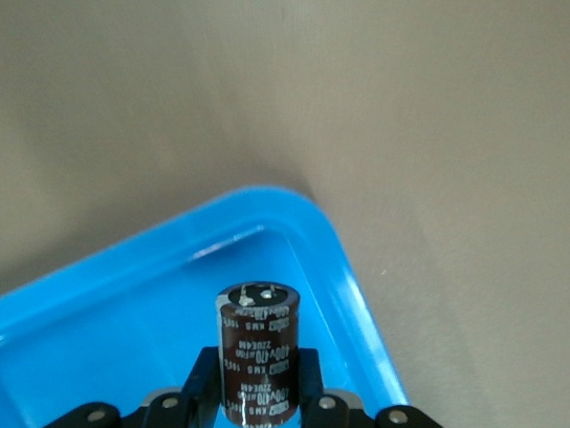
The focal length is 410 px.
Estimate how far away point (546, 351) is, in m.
0.227
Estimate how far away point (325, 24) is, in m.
0.199
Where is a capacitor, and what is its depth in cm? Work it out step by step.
Position in the image: (256, 354)
Opposite edges: (219, 355), (297, 355)
Span in the image = 297 − 219 = 78 px
Actual span ≈ 2.8 cm
Depth = focal length × actual span ÷ span in the image = 410 × 2.8 ÷ 78 = 14.7 cm
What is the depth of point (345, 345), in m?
0.217
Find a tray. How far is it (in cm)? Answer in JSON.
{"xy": [353, 292], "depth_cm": 19.3}
